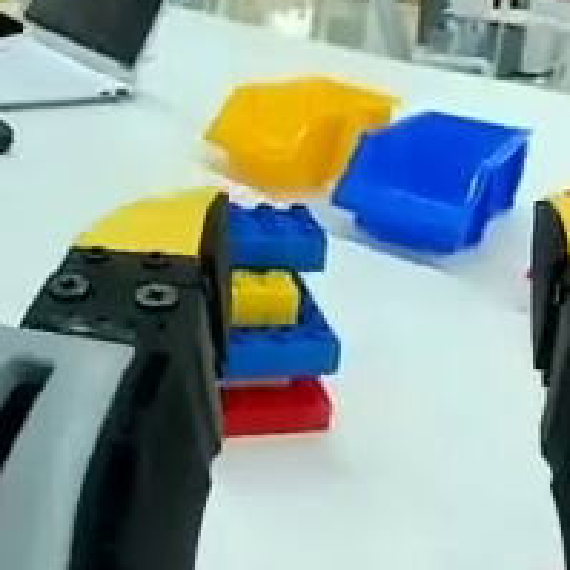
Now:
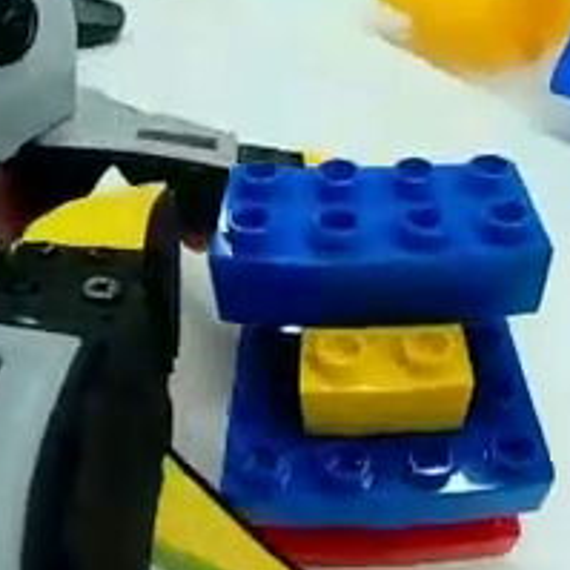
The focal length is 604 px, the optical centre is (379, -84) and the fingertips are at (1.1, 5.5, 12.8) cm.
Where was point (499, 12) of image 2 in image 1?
[299, 154]
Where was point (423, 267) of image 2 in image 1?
[275, 244]
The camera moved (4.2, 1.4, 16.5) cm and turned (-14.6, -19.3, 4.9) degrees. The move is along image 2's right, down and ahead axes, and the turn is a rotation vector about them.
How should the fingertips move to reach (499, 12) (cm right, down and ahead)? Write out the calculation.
Same point in image 1: (299, 154)
Lens distortion: too large to triangulate
Estimated depth ≈ 37.5 cm
Right of the camera ≈ 7.6 cm
Down from the camera ≈ 6.1 cm
Offset = (right, down, depth) - fingertips = (7.6, 6.1, 37.5) - (1.1, 5.5, 12.8) = (6.5, 0.6, 24.7) cm
Would the fingertips close on that exact spot? no
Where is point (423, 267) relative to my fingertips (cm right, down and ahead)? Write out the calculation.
Same point in image 1: (275, 244)
Lens distortion: too large to triangulate
Estimated depth ≈ 9.3 cm
Right of the camera ≈ 0.8 cm
Down from the camera ≈ 6.2 cm
Offset = (right, down, depth) - fingertips = (0.8, 6.2, 9.3) - (1.1, 5.5, 12.8) = (-0.3, 0.7, -3.5) cm
Would the fingertips close on that exact spot? maybe
